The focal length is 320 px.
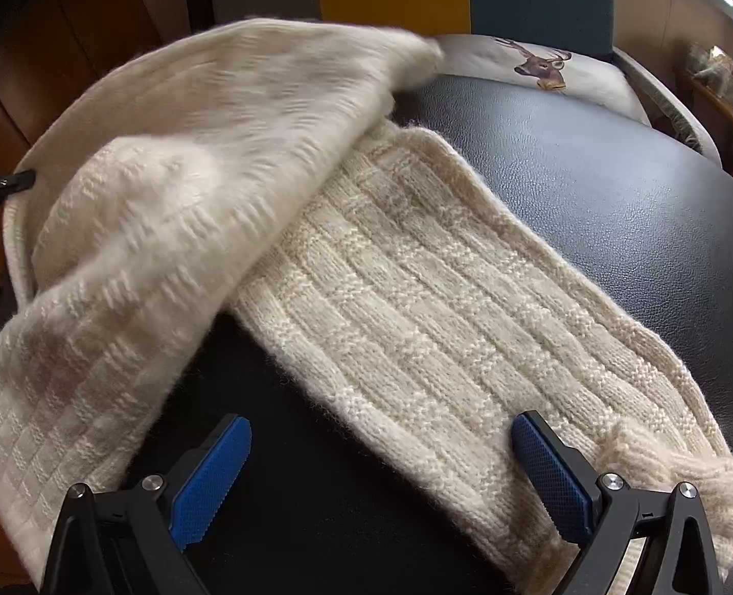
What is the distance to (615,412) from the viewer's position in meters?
0.09

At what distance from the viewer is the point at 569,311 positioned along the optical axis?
0.375 ft

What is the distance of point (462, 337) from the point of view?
0.12m

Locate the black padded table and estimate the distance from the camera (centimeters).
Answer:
(636, 208), 15.0 centimeters

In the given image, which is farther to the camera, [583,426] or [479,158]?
[479,158]

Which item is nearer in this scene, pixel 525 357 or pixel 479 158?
pixel 525 357

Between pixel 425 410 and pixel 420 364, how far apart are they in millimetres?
17

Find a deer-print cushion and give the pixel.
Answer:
(533, 66)

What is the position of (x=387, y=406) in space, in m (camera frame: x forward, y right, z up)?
(0.107, 0.007, -0.039)

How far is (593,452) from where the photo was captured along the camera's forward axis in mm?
84

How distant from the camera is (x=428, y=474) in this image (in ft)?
0.31

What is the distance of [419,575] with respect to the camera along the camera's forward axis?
3.16 inches

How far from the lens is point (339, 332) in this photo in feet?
0.40

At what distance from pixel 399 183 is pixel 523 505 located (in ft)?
0.51

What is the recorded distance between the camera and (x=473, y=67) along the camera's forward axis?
441 mm

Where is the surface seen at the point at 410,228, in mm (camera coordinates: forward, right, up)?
(142, 20, 32)

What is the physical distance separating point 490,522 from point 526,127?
0.26m

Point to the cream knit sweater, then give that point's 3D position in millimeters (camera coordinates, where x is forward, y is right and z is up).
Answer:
(380,280), at (131, 6, 7)

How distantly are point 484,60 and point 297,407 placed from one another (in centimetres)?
63.8

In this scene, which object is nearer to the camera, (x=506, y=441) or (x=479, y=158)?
(x=506, y=441)
